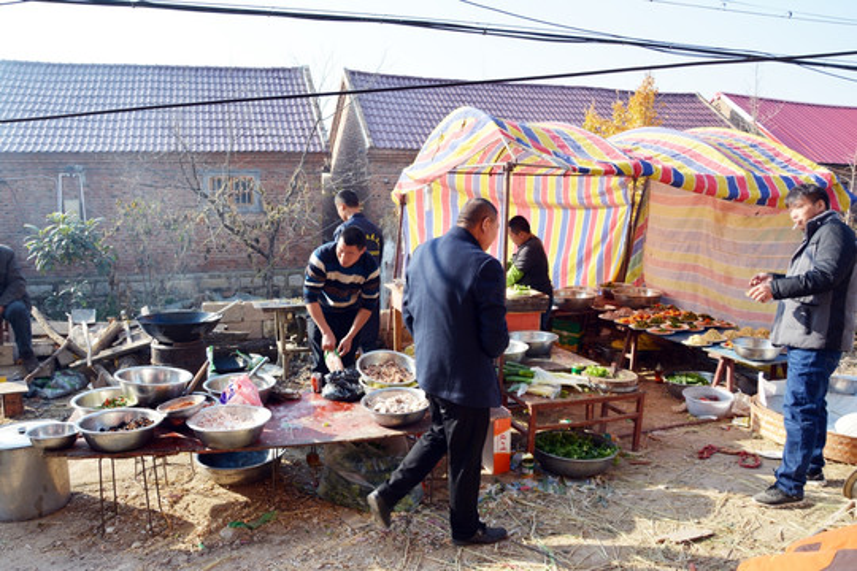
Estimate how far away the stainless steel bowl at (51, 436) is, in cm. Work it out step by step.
Edges: (28, 439), (78, 432)
Real size ≈ 31.8 cm
Size in pixels = sqrt((78 - 28)^2 + (439 - 432)^2) = 50 px
Focal length ≈ 590 px
Distance from the camera = focal length * real size / size in pixels = 590 * 31.8 / 50 = 375.2 cm
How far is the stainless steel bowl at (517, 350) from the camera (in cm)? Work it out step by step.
Edges: (520, 340), (511, 361)
Real size ≈ 21.8 cm
Size in pixels = sqrt((520 - 511)^2 + (361 - 340)^2) = 23 px
Distance from the camera = focal length * real size / size in pixels = 590 * 21.8 / 23 = 559.2 cm
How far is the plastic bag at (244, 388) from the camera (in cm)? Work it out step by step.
Edges: (220, 400), (261, 401)
Real size ≈ 29.1 cm
Size in pixels = sqrt((261 - 220)^2 + (401 - 400)^2) = 41 px
Distance from the camera = focal length * real size / size in pixels = 590 * 29.1 / 41 = 418.8 cm
